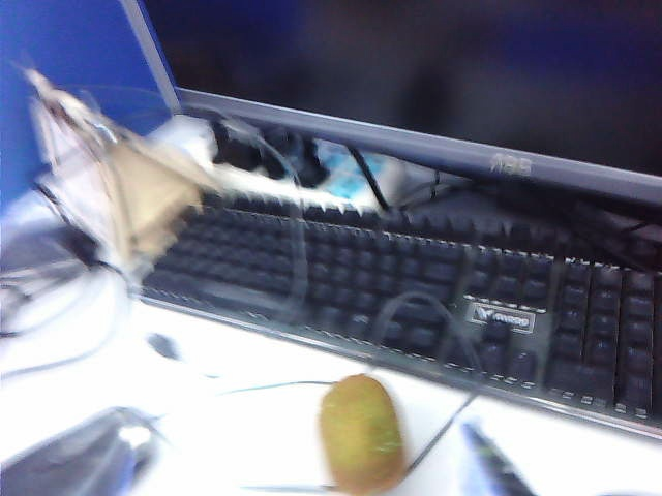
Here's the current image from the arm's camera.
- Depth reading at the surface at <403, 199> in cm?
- Roughly 46.1 centimetres
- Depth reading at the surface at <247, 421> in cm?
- Roughly 34.5 centimetres
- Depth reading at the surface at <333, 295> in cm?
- Roughly 36.8 centimetres
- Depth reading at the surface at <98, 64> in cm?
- Roughly 59.5 centimetres
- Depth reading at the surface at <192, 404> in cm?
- Roughly 36.3 centimetres
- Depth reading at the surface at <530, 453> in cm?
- Roughly 29.7 centimetres
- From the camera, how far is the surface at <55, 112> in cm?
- Roughly 45.8 centimetres
